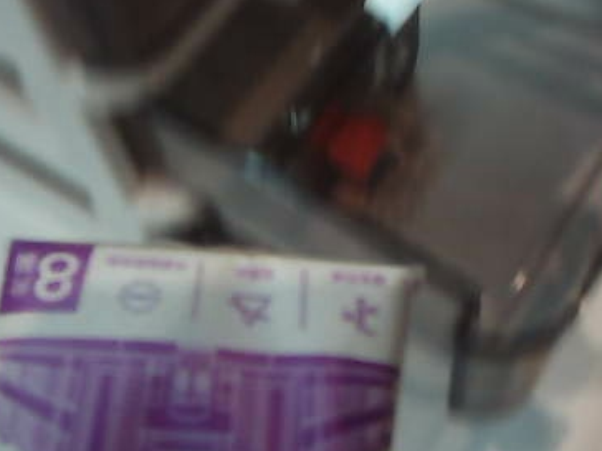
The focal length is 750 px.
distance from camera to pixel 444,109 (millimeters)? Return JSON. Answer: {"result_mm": 288}
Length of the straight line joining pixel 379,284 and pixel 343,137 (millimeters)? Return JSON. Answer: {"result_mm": 159}
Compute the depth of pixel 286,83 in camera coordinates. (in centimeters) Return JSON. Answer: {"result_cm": 23}
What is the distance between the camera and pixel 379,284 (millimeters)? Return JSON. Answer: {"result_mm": 94}
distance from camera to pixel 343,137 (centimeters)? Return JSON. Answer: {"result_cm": 25}
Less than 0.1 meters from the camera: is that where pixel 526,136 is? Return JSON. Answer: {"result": false}
